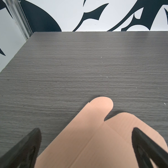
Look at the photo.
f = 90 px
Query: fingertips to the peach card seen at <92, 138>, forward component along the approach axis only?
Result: 3.4 cm.
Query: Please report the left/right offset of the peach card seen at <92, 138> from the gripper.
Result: 1.3 cm right.
